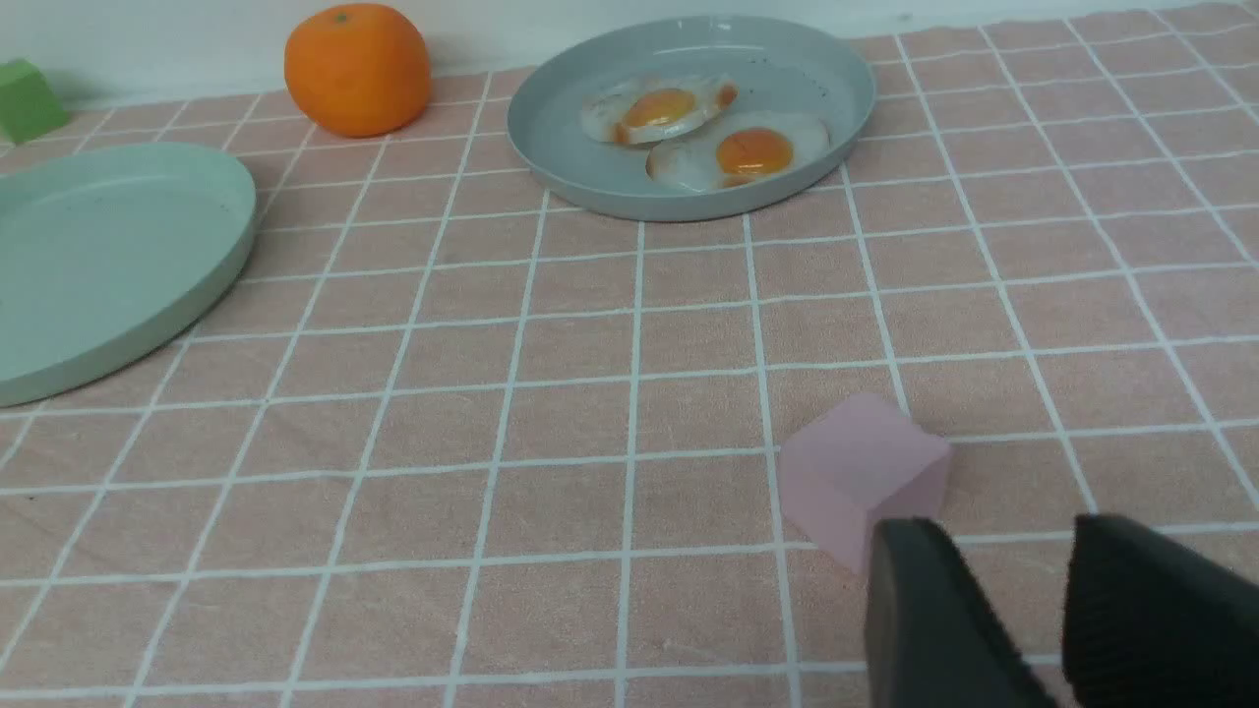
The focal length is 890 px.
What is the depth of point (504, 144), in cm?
51.8
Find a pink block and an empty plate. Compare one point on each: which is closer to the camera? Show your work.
Pink block: pixel (855, 471), depth ≈ 26.8 cm
Empty plate: pixel (98, 255), depth ≈ 46.2 cm
Compare the depths: 26.8 < 46.2
Closer to the camera: pink block
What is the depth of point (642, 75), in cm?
55.8
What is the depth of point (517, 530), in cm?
30.9
